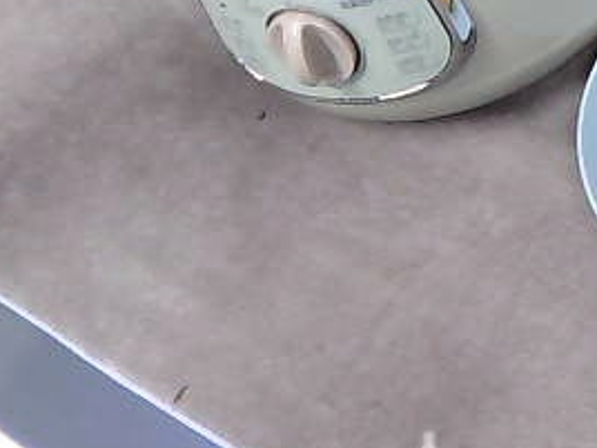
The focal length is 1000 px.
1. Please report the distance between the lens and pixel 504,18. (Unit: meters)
Around 0.407 m.
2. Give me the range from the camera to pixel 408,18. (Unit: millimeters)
396 mm from the camera.
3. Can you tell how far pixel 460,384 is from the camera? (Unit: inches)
Around 15.9 in.
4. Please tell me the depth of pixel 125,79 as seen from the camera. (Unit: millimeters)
About 602 mm.
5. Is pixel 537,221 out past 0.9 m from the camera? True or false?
False
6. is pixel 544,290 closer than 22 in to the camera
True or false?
True
